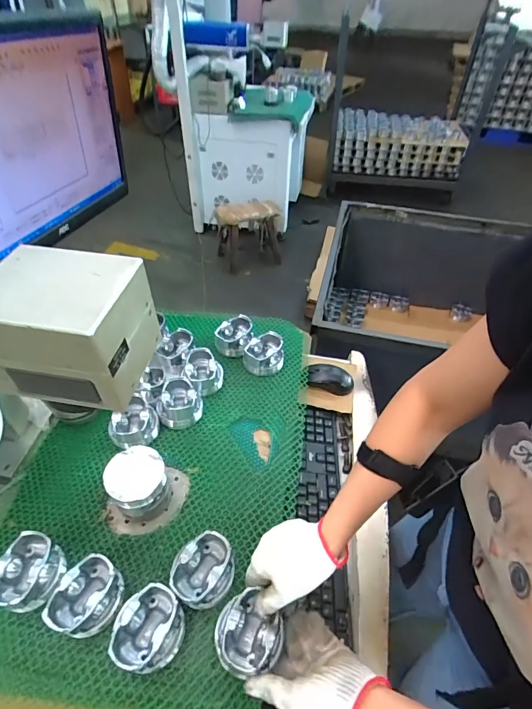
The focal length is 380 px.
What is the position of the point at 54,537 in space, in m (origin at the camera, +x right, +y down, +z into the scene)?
(-0.300, 0.260, 0.545)

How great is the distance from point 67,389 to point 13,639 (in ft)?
1.238

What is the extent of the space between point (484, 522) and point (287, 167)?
2.321 meters

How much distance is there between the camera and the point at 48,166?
0.609 metres

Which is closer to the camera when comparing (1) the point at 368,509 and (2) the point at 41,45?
(1) the point at 368,509

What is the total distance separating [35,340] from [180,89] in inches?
81.77

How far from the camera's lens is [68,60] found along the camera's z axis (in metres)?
0.579

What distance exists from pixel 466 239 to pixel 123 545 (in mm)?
1490

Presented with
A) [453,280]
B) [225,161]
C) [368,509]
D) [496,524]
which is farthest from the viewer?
[225,161]

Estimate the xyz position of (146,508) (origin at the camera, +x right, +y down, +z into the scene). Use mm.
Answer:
(-168, 216, 537)

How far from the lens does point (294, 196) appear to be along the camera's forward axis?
2.696 meters

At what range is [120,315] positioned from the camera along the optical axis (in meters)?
0.306

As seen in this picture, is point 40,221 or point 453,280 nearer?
point 40,221

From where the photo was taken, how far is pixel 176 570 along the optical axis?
478 mm

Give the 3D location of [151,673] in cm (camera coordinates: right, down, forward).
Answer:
(-13.3, 37.0, 44.6)

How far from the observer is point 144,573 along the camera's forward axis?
1.690 ft

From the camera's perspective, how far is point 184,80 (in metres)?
1.821

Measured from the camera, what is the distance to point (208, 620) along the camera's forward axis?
48.2 cm

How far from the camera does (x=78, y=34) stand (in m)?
0.576

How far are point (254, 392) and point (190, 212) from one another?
199.3 cm

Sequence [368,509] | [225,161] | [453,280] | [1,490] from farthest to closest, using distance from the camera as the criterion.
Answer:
[225,161] > [453,280] > [1,490] > [368,509]

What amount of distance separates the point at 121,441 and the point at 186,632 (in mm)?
282

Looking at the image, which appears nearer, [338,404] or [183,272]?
[338,404]
